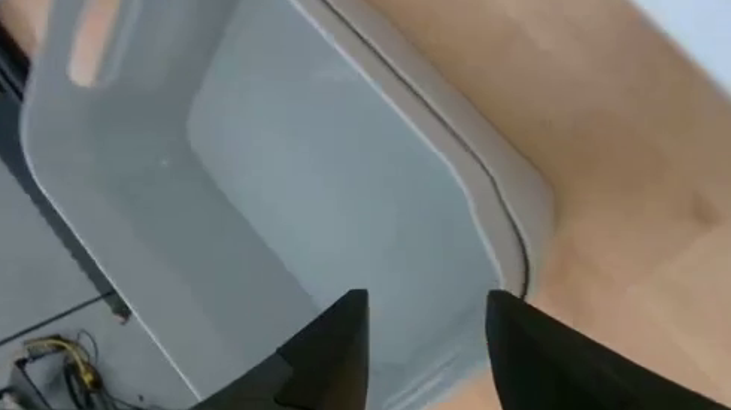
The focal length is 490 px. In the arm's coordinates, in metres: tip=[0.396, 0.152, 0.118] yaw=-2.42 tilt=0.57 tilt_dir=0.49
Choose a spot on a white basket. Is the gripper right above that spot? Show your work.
White basket: at (273, 170)
Where the gripper would land: (503, 265)
Offset right in the picture: about -0.155 m
Offset up in the picture: about 0.018 m
Picture right, in the arm's axes = (cos(yaw), sin(yaw)) = (cos(-2.42), sin(-2.42)) = (-0.751, -0.661)
Picture up, in the arm's axes = (-sin(yaw), cos(yaw)) = (0.661, -0.751)
Move = offset right * picture right + offset up * picture up = -0.155 * (-0.751, -0.661) + 0.018 * (0.661, -0.751) = (0.128, 0.089) m
New position = tip + move = (0.396, 0.152) + (0.128, 0.089) = (0.524, 0.241) m
Distance to move = sqrt(0.128^2 + 0.089^2) = 0.156 m
Lined up (within 0.02 m)? 0.156 >= 0.02, so no
